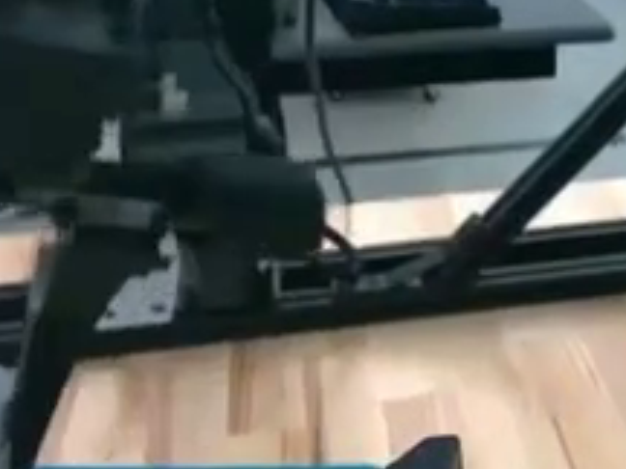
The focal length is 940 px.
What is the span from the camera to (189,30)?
0.56 m

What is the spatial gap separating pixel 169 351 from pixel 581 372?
265 millimetres

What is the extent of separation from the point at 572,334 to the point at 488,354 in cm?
6.1

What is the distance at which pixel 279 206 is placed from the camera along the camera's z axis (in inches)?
11.61

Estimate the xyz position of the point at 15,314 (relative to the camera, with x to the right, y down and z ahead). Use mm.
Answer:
(-187, 54, 675)

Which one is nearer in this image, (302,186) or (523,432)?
(302,186)

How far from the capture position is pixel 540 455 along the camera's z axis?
1.668ft

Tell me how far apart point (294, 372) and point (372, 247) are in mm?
124

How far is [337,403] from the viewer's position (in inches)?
22.61

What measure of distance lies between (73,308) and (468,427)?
31.2cm

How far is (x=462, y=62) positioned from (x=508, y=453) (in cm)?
56.5

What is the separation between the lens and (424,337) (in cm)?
62.3

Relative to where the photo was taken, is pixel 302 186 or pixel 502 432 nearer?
pixel 302 186

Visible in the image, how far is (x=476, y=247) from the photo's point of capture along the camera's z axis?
2.062 feet

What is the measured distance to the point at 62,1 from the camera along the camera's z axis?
24.1 cm

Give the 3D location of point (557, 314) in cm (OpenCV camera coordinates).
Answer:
(16.7, 5.4, 63.0)

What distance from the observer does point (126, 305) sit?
64.1 centimetres

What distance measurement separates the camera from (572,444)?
1.687ft

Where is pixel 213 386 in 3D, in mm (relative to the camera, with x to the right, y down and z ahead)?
(-59, 94, 604)

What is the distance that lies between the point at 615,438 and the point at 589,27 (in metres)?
0.57
